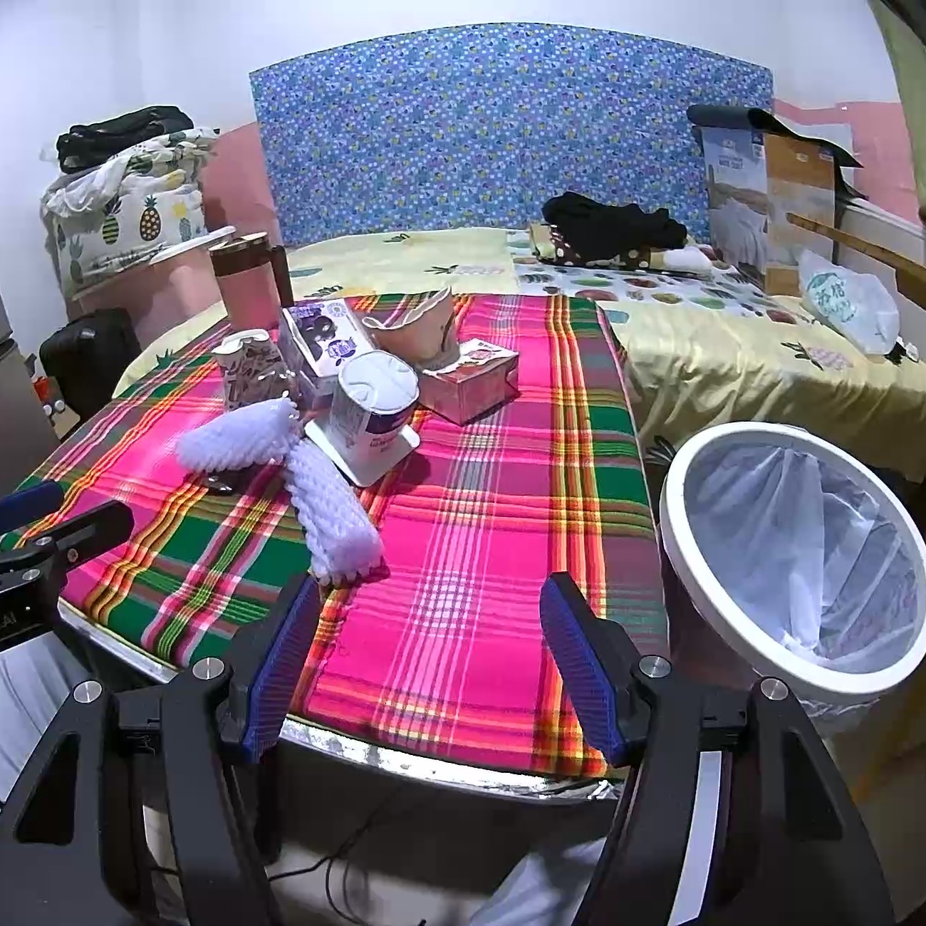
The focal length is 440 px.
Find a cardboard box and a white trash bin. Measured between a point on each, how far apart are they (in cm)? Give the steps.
Cardboard box: at (481, 377), depth ~ 32.0 cm
White trash bin: at (790, 548), depth ~ 29.2 cm
Offset in the image plane ~ 32.2 cm
Depth offset = 32.0 - 29.2 = 2.8 cm
Straight-line distance = sqrt(offset in the image plane**2 + depth offset**2) = sqrt(32.2**2 + 2.8**2) = 32.3 cm
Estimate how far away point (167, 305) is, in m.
1.07
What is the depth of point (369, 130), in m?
1.20
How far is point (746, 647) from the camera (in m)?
0.16
